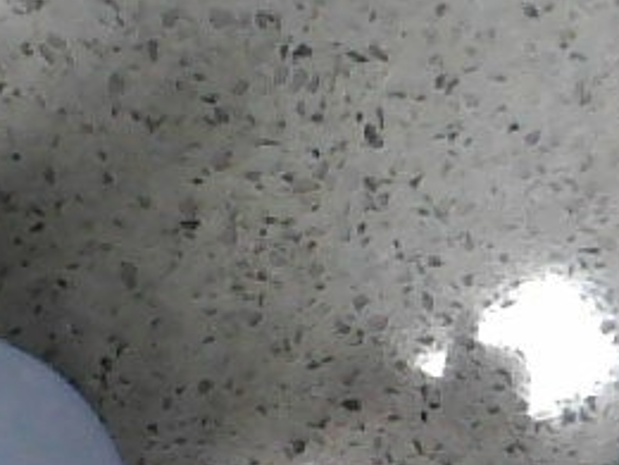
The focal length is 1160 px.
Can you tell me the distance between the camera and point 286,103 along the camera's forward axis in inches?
7.56

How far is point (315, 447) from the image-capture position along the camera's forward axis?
19.1 centimetres

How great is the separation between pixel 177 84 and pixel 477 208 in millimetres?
53

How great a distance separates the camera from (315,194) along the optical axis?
19.2 cm

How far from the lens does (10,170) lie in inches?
7.56

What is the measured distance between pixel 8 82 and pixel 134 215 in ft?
0.099

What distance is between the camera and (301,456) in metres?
0.191

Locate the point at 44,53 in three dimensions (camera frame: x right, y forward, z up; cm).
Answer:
(-4.4, 19.2, 2.9)

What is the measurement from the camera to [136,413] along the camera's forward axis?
192 millimetres

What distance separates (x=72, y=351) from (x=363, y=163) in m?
0.057

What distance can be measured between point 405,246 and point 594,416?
0.135 feet

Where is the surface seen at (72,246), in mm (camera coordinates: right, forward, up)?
(-39, 192, -2)

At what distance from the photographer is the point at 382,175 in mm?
192

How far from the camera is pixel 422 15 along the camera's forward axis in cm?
19.2

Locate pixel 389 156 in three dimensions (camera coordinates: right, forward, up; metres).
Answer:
(0.013, 0.192, 0.012)

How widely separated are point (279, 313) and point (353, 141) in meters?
0.031

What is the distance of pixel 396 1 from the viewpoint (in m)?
0.192
